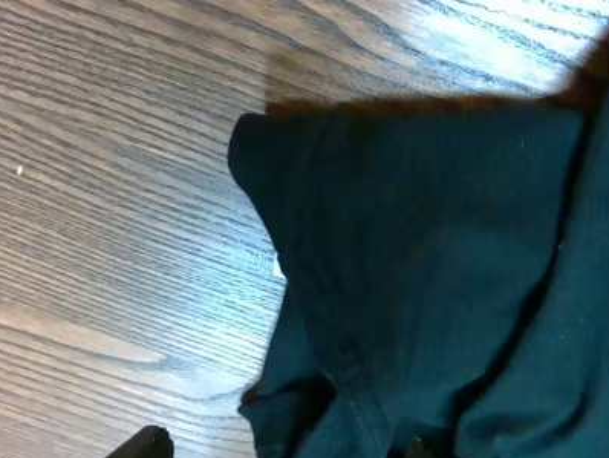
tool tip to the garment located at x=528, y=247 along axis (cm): 8.4
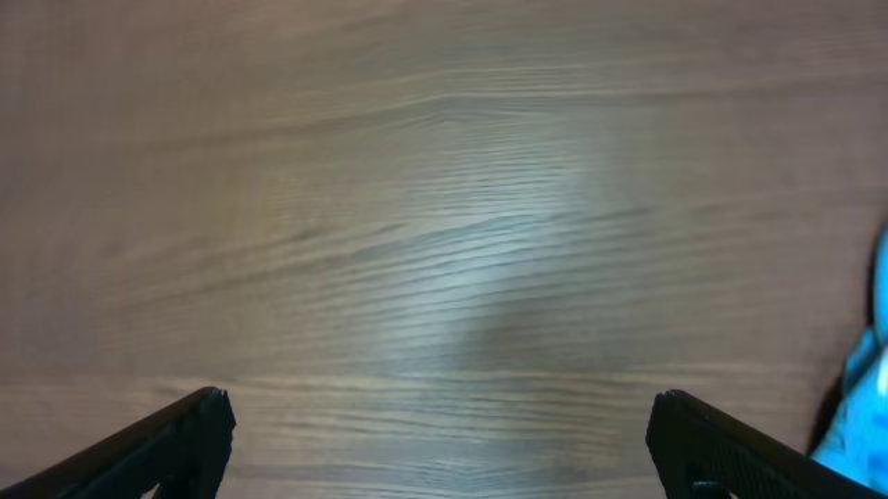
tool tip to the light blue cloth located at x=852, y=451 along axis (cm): 13.5
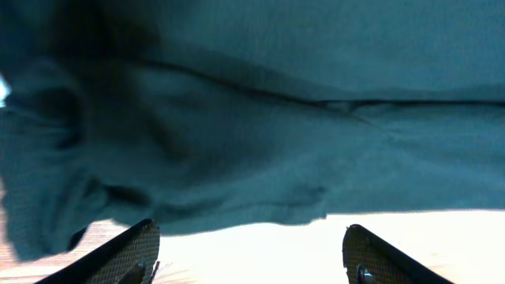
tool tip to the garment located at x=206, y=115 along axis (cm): 7.5
